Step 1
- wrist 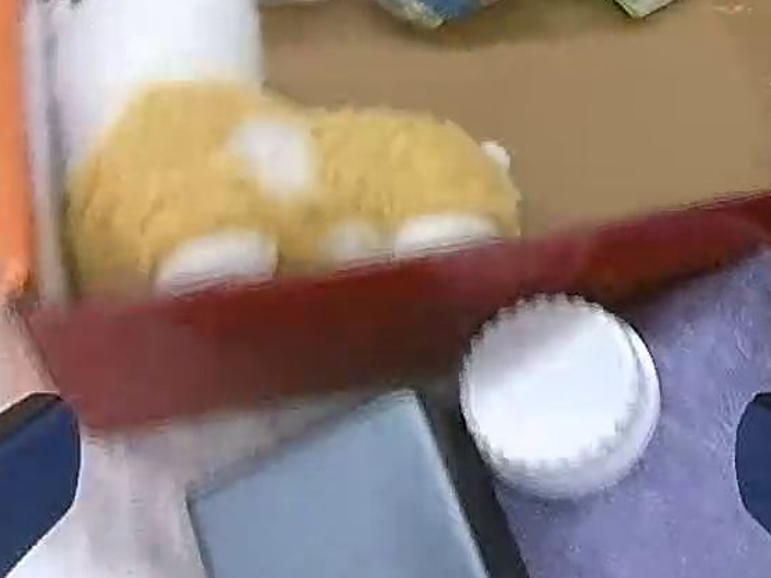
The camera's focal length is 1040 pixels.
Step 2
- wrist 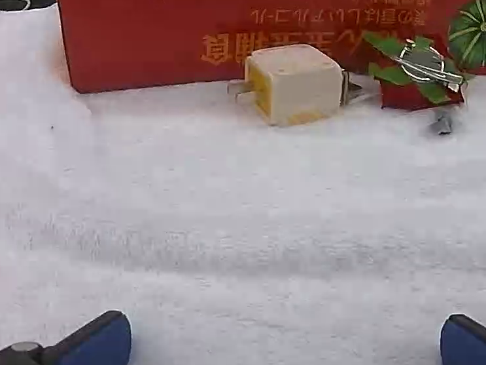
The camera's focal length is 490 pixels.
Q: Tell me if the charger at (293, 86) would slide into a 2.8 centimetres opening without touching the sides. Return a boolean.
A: False
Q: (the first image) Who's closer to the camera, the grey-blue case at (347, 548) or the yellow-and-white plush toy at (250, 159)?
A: The grey-blue case
